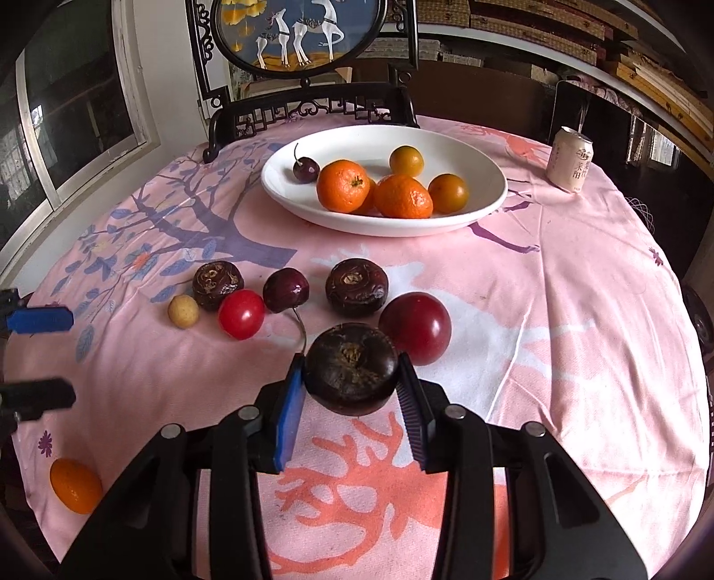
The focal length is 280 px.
Q: narrower than 4.1cm, the cherry? Write 1 for yes and 0 for no.
A: 1
Q: what's the real distance the plum at (415,328) to the drink can at (571,159)
Answer in centimetres. No need to be exact. Leave out the unit.
A: 36
Q: I need to know which of the red tomato and the plum is farther from the camera.
A: red tomato
Q: Check which of the longan and the drink can is farther from the camera.
A: drink can
Q: Of the two, the dark carved chair and the cherry, which one is farther back?
A: dark carved chair
